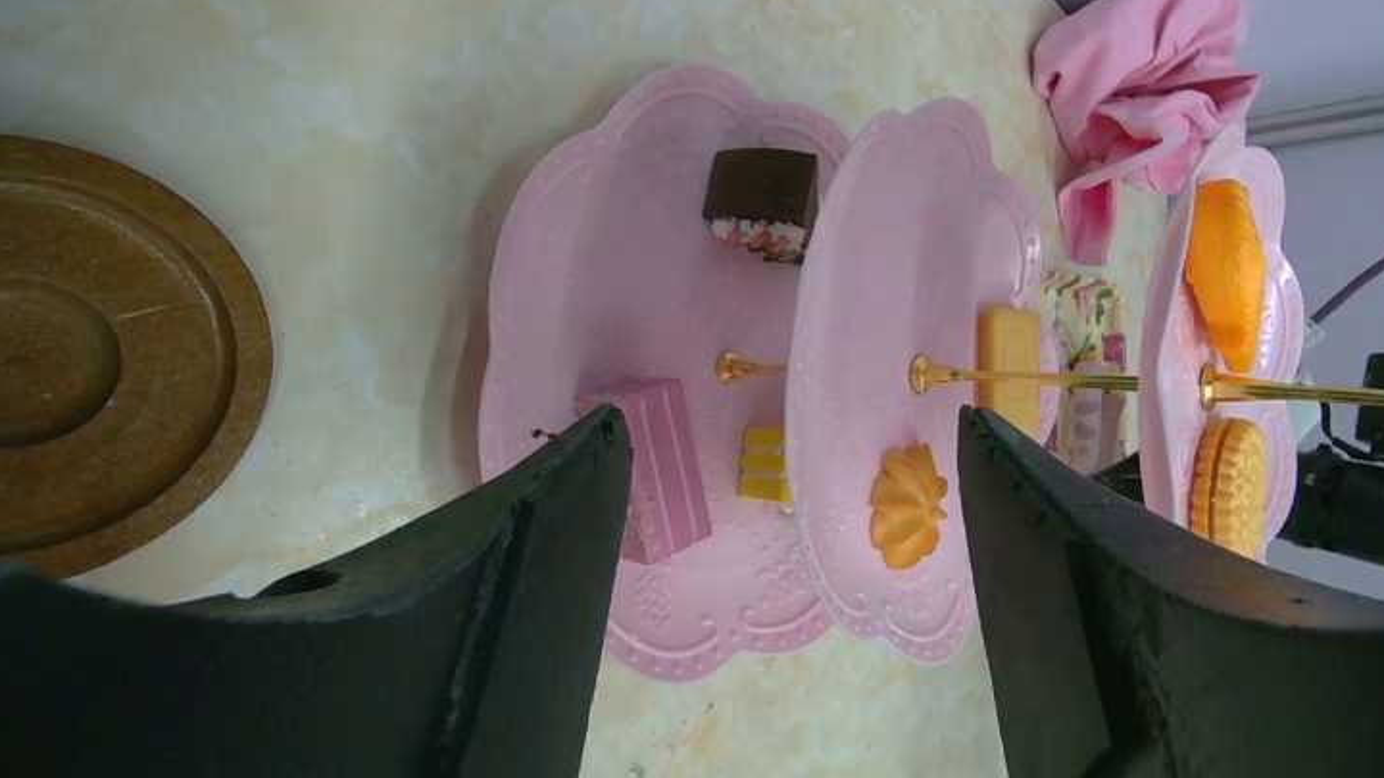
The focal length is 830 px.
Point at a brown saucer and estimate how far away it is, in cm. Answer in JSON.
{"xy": [79, 365], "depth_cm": 20.9}
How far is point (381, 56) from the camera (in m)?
0.274
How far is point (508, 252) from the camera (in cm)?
28.4
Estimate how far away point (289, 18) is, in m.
0.253
